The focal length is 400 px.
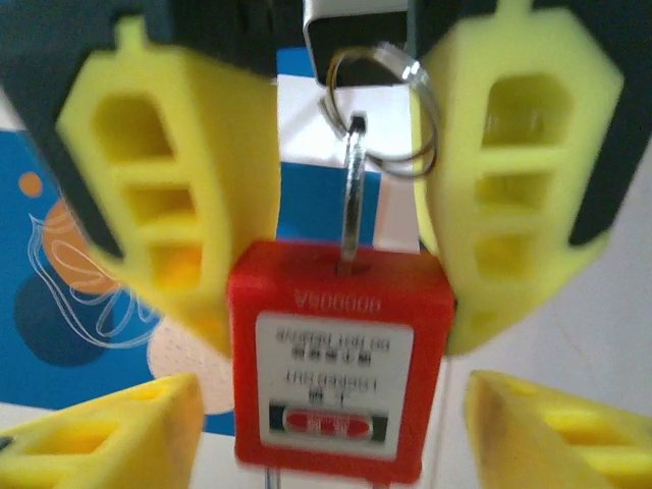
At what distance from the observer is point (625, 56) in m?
0.044

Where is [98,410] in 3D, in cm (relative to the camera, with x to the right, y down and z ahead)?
(-4.2, 3.1, 7.3)

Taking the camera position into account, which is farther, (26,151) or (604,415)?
(26,151)

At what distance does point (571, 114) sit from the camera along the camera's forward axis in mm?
48

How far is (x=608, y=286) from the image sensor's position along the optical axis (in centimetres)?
25.7

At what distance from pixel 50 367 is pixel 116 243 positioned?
0.697 m

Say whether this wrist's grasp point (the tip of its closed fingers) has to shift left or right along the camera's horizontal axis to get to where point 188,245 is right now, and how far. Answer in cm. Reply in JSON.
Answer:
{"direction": "left", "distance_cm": 2.5}

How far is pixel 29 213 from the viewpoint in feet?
1.971

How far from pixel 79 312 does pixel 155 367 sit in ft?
0.467

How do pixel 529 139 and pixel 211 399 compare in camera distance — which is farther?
pixel 211 399

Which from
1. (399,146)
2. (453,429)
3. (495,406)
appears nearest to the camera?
(495,406)

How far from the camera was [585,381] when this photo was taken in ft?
0.878

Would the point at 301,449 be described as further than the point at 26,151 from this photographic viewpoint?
No

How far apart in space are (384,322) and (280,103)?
563 mm

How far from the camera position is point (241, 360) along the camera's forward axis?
73 mm

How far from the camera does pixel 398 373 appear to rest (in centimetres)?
7.0

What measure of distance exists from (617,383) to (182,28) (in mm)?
292

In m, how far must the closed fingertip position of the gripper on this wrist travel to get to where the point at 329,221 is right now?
0.494

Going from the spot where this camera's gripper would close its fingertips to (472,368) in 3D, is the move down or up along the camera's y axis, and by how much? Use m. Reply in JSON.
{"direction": "down", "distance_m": 0.113}

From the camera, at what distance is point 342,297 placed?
2.62 inches

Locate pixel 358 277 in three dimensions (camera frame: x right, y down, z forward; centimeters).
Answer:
(0.5, 0.6, 7.0)

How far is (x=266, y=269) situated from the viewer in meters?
0.070

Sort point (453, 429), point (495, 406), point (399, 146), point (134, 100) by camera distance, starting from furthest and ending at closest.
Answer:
point (399, 146), point (453, 429), point (495, 406), point (134, 100)

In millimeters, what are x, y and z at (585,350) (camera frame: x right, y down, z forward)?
(178, 74, 273)

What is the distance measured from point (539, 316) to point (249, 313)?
33.4 cm

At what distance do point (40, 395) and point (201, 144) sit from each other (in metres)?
0.743

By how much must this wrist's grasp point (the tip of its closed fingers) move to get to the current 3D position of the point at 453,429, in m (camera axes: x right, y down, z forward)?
(0.162, 0.203, 0.418)
